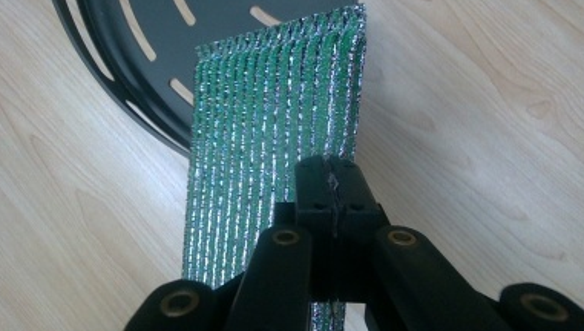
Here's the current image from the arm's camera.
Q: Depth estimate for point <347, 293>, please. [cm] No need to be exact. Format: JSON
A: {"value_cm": 8}
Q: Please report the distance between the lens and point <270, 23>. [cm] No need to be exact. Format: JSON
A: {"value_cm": 24}
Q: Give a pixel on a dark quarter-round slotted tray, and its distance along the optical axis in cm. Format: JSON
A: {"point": [157, 39], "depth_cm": 25}
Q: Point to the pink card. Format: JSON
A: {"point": null}
